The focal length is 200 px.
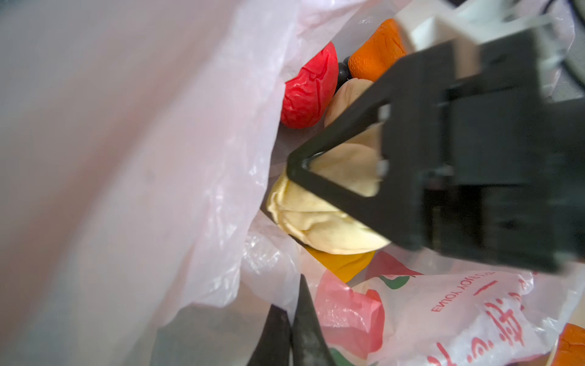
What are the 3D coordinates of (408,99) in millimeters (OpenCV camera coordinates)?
(42, -26, 73)

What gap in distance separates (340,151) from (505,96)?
6.5cm

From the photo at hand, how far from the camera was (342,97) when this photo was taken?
16.5 cm

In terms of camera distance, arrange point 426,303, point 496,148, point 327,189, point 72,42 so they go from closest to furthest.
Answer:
point 496,148, point 327,189, point 426,303, point 72,42

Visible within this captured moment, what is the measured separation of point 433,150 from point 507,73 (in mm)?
32

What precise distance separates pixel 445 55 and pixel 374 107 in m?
0.03

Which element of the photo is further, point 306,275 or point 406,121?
point 306,275

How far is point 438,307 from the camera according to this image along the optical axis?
0.392 feet

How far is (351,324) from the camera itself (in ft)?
0.34

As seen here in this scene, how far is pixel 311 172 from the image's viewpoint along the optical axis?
0.347 feet

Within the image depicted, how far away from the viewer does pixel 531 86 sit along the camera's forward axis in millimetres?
59

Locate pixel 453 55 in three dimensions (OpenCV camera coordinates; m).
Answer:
(0.055, -0.038, 0.069)

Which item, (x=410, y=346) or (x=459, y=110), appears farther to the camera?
(x=410, y=346)

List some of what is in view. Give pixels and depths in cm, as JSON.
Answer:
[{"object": "orange", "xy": [373, 54], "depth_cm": 17.5}]

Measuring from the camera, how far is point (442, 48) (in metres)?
0.07

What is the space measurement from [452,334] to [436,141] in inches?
4.24

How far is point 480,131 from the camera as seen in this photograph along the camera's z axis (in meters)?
0.06

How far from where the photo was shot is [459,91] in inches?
2.69
